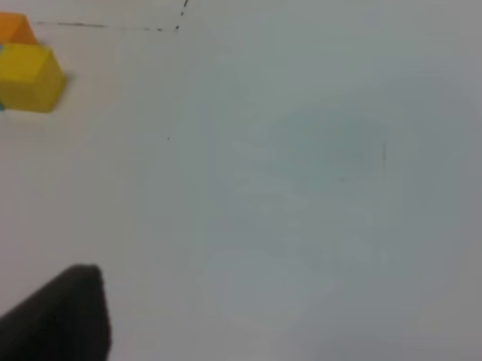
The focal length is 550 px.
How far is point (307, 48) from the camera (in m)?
0.539
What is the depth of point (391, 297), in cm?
37.9
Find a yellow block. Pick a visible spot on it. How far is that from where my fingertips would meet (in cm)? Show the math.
Where the fingertips would meet: at (300, 282), depth ≈ 12.0 cm
Yellow block: at (29, 78), depth ≈ 45.6 cm
Ahead = object depth - fingertip depth = 45.6 - 12.0 = 33.6 cm
Right of the fingertips ≈ -21.7 cm
Down from the fingertips ≈ -8.6 cm
Distance = sqrt(ahead^2 + right^2 + down^2) = sqrt(33.6^2 + (-21.7)^2 + (-8.6)^2) = 40.9 cm
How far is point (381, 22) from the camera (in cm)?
56.4
